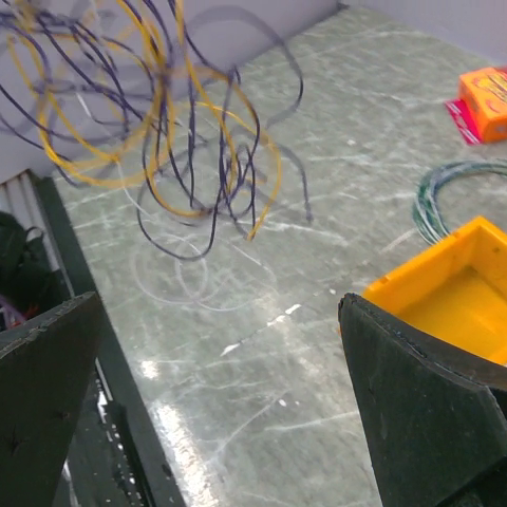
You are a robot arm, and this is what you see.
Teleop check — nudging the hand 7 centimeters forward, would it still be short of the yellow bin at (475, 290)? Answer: Yes
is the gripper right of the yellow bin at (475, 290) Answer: No
